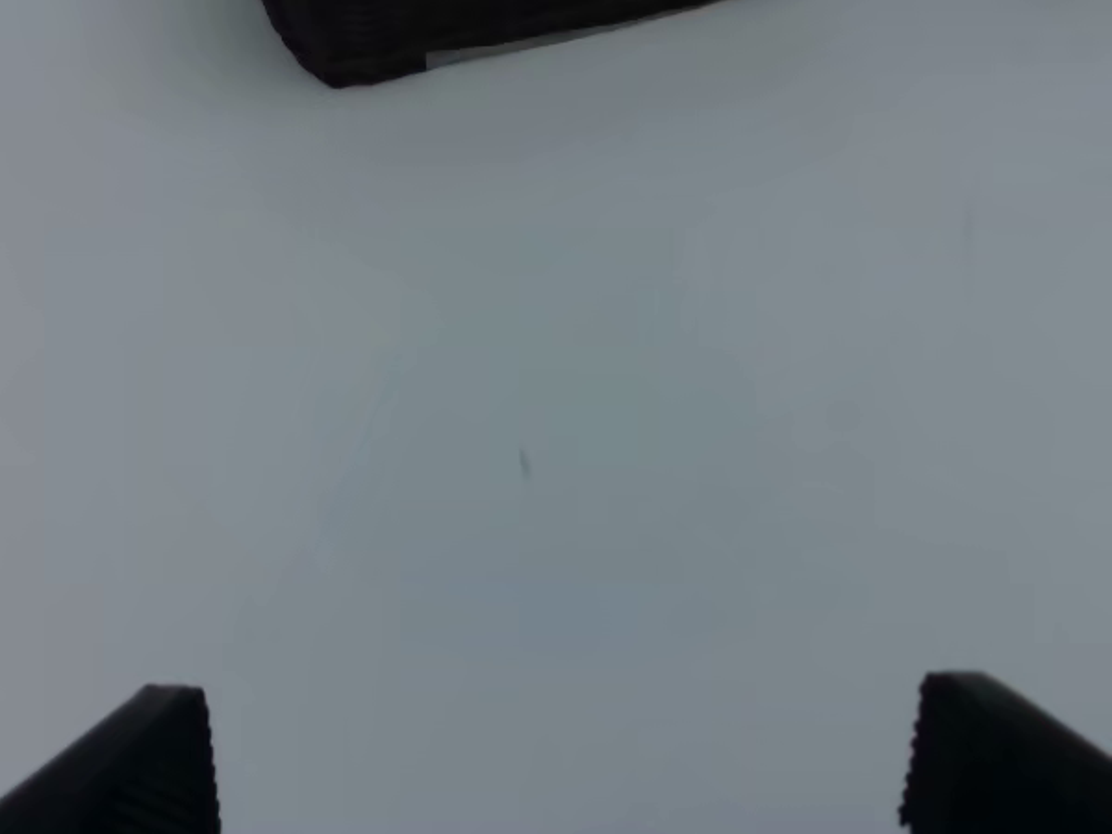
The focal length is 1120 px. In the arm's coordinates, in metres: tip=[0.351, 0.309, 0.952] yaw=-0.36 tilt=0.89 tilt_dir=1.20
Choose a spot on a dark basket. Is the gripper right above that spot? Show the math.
Dark basket: at (447, 19)
Going straight down, the gripper lands: below the picture
Error right in the picture: about -0.032 m
Error up in the picture: about 0.351 m
Picture right, in the arm's axes = (cos(yaw), sin(yaw)) = (cos(-0.36), sin(-0.36)) = (0.936, -0.352)
Picture up, in the arm's axes = (-sin(yaw), cos(yaw)) = (0.352, 0.936)
Move = error right * picture right + error up * picture up = -0.032 * (0.936, -0.352) + 0.351 * (0.352, 0.936) = (0.094, 0.340) m
New position = tip + move = (0.351, 0.309) + (0.094, 0.340) = (0.445, 0.649) m
Distance to move = sqrt(0.094^2 + 0.340^2) = 0.353 m
Lined up (within 0.02 m)? 0.353 >= 0.02, so no
